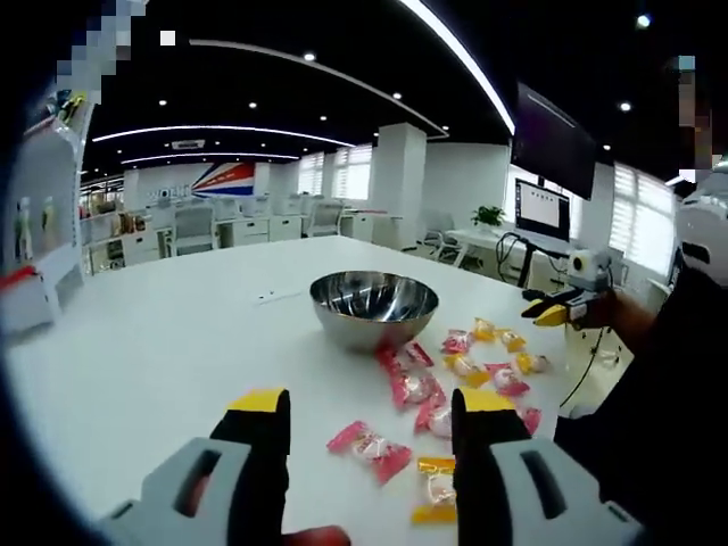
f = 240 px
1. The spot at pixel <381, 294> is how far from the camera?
0.44 m
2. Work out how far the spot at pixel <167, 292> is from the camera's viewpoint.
0.45 m
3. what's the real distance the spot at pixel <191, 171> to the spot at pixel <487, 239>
7.92 m
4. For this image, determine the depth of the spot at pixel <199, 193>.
5.62 m
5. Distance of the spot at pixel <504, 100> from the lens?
2.17 m
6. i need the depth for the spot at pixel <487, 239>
2.12 m
